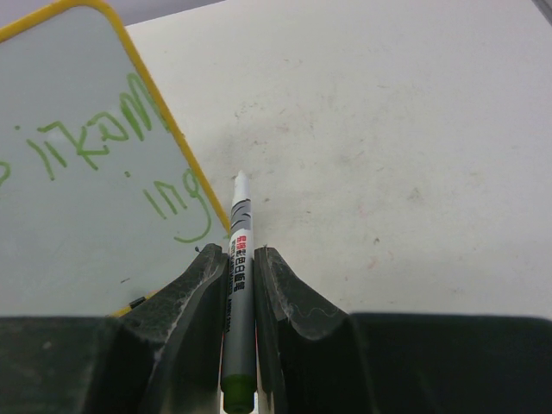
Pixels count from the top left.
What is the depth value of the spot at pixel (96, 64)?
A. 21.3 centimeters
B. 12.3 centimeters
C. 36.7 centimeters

A. 21.3 centimeters

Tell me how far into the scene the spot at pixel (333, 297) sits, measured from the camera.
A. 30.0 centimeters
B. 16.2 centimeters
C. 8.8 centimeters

A. 30.0 centimeters

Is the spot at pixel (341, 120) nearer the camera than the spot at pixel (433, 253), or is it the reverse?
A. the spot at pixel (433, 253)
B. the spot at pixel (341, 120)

A. the spot at pixel (433, 253)

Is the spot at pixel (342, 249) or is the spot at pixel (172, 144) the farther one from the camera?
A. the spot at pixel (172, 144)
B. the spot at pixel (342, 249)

B. the spot at pixel (342, 249)

